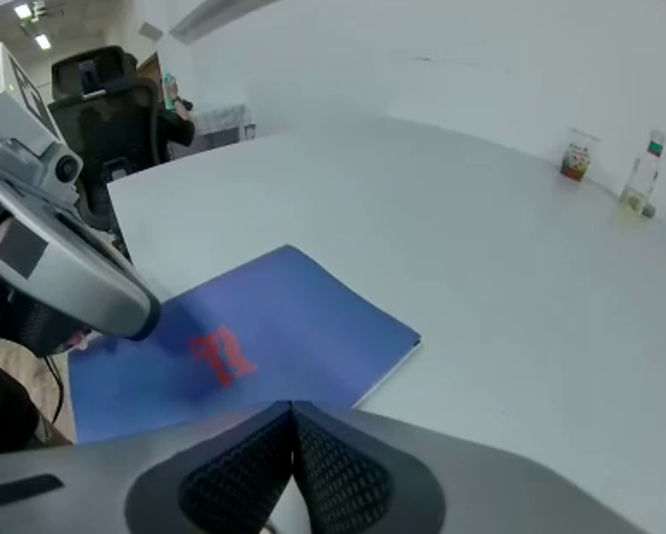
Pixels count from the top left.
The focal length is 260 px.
Say which is nearer to the lens: the spot at [195, 47] or the spot at [256, 184].
Closer: the spot at [256, 184]
Say which is nearer to the lens: the spot at [268, 241] or the spot at [271, 360].
Closer: the spot at [271, 360]
Say which is nearer to the lens: the spot at [508, 393] or the spot at [320, 282].
Closer: the spot at [508, 393]
Could you estimate how far the spot at [513, 356] is from the camera?
About 179 millimeters from the camera.
Any idea how far the spot at [256, 184] is from the spot at [268, 241]?
Around 168 millimeters, point to point.
How far apart, point to point, are the spot at [513, 356] and the spot at [271, 360]?
Just about 180 millimeters.
